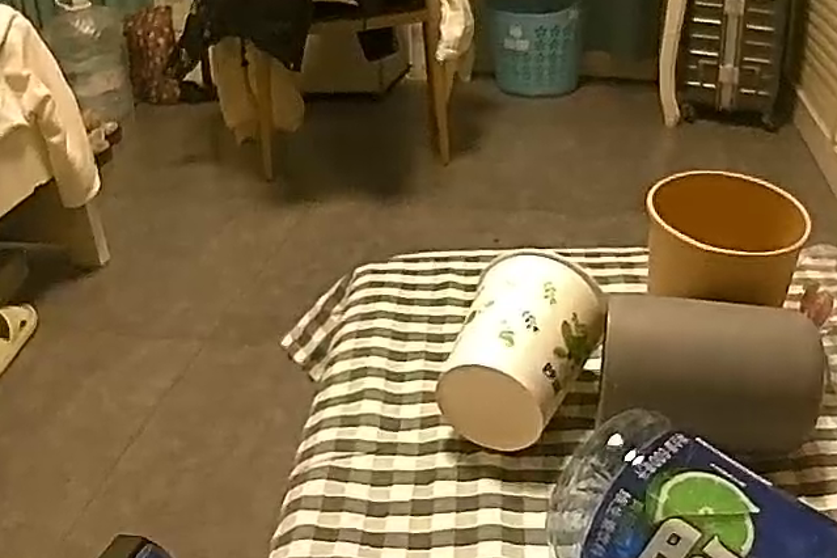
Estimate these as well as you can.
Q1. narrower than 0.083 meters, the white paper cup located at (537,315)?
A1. Yes.

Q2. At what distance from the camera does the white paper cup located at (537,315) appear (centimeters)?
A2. About 37.4 centimeters.

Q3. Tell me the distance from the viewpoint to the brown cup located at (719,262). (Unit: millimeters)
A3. About 378 millimeters.

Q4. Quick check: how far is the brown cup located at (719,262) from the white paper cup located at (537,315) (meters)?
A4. About 0.092 meters.

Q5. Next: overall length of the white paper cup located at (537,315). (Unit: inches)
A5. About 3.9 inches.

